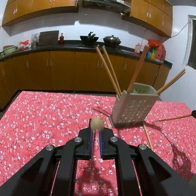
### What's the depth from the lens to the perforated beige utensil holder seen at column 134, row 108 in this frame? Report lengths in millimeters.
265 mm

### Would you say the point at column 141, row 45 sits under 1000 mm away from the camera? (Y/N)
N

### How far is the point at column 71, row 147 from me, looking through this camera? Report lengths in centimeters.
6.8 cm

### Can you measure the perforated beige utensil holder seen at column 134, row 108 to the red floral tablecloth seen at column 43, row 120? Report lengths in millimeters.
302 mm

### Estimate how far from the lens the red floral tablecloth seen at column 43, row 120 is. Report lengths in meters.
0.278 m

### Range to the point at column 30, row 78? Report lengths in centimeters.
124.9 cm

